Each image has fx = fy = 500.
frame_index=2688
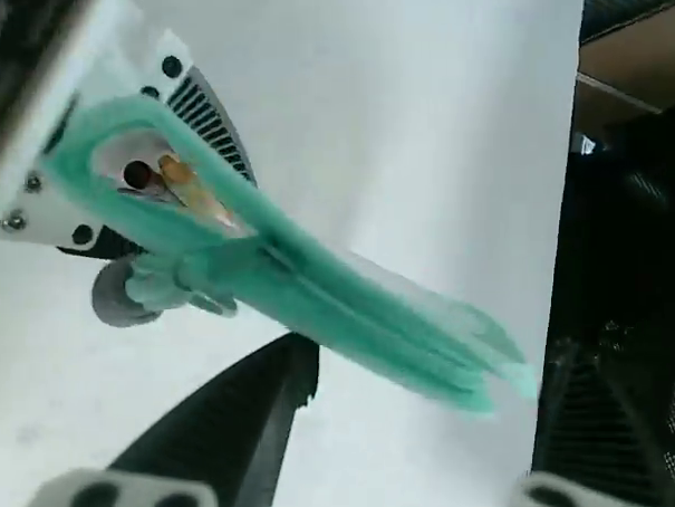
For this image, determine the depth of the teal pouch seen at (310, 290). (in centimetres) 12.1cm
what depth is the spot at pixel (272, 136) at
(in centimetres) 31.3cm
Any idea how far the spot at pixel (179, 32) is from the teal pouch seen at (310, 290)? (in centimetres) 22.3cm
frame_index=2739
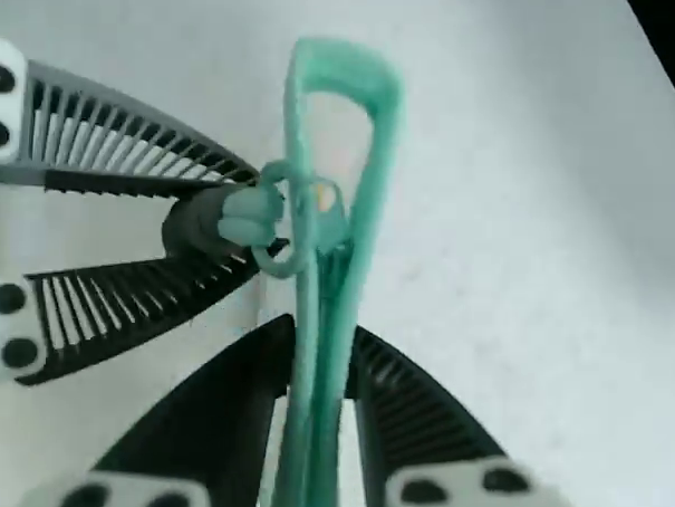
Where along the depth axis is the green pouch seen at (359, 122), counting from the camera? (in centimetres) 32.2cm
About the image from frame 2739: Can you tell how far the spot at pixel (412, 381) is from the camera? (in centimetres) 10.7cm
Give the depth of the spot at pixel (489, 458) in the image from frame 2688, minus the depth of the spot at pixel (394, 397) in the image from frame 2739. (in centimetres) 33.3cm
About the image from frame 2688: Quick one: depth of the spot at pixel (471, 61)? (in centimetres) 38.0cm
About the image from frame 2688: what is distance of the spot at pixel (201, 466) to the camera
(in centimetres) 8.3cm
